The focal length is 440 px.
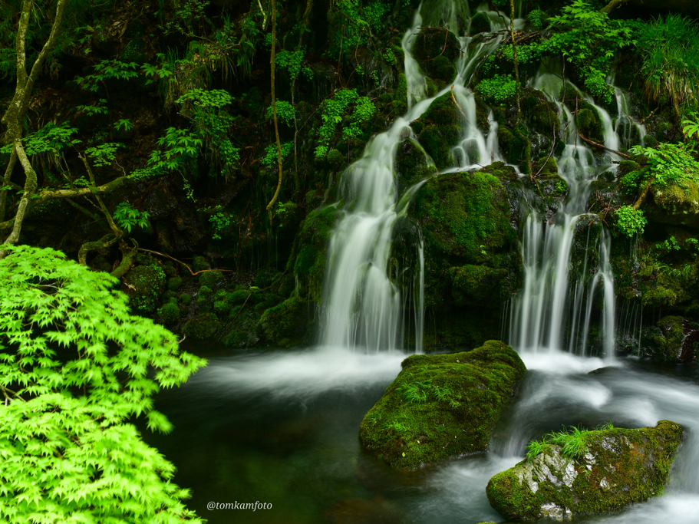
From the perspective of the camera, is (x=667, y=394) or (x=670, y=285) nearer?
(x=667, y=394)

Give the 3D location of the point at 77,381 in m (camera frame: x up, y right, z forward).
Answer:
(-0.88, -2.00, 3.23)

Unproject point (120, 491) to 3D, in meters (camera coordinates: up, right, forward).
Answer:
(-1.35, -1.35, 2.58)

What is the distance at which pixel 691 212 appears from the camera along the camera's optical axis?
21.3ft

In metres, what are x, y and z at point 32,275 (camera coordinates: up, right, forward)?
(-0.11, -2.57, 3.57)

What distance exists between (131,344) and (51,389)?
62cm

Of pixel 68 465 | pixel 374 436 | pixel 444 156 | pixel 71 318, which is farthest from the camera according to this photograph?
pixel 444 156

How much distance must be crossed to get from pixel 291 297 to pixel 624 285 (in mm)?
5647

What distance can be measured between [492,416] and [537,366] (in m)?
2.08

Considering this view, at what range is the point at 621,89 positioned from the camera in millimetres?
9714

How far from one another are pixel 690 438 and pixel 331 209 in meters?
6.35

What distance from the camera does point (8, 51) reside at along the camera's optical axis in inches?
384

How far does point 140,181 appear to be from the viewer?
10.5 metres

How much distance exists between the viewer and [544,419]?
4815 millimetres

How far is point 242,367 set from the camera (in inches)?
286

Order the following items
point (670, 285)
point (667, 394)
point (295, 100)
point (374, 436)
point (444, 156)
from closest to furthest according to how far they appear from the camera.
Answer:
point (374, 436)
point (667, 394)
point (670, 285)
point (444, 156)
point (295, 100)

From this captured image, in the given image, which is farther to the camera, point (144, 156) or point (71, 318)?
point (144, 156)

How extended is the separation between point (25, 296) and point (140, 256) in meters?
7.10

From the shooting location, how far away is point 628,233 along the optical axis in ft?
22.0

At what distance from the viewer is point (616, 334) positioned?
688cm

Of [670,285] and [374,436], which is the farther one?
[670,285]

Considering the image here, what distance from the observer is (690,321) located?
6797mm

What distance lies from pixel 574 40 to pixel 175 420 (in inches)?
426
